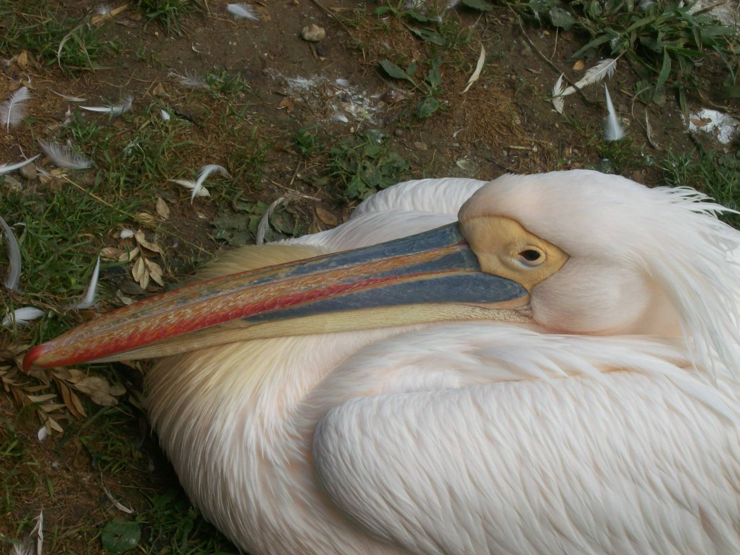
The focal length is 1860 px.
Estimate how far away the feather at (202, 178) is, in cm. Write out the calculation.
Edge pixels: (191, 199), (229, 174)
Real span: about 4.5 cm
Apparent span = sqrt((229 - 191)^2 + (199 - 174)^2) = 45 px
Distance from the camera = focal length * real span / apparent span = 1860 * 4.5 / 45 = 186.0 cm
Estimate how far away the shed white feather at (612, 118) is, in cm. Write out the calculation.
Edge pixels: (606, 84), (606, 139)
Real span: about 5.4 cm
Apparent span = 139 - 84 = 55 px
Distance from the camera = focal length * real span / apparent span = 1860 * 5.4 / 55 = 182.6 cm
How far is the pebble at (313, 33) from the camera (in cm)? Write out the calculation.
Edge pixels: (300, 33), (325, 33)
Real span: about 2.6 cm
Apparent span = 325 - 300 = 25 px
Distance from the camera = focal length * real span / apparent span = 1860 * 2.6 / 25 = 193.4 cm
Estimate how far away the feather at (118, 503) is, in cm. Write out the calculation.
Edge pixels: (101, 486), (133, 513)
Real span: about 3.6 cm
Apparent span = sqrt((133 - 101)^2 + (513 - 486)^2) = 42 px
Distance from the camera = focal length * real span / apparent span = 1860 * 3.6 / 42 = 159.4 cm
